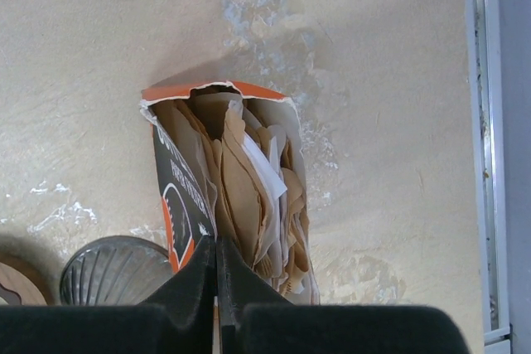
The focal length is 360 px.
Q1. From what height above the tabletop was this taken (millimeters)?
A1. 265 mm

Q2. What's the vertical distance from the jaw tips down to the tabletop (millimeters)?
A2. 130 mm

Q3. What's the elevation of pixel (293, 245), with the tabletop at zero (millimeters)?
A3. 140 mm

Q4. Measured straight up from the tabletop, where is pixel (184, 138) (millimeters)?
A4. 131 mm

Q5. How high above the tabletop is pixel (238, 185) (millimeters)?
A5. 145 mm

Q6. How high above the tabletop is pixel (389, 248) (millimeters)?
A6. 0 mm

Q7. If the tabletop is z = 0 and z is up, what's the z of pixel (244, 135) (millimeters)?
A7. 141 mm

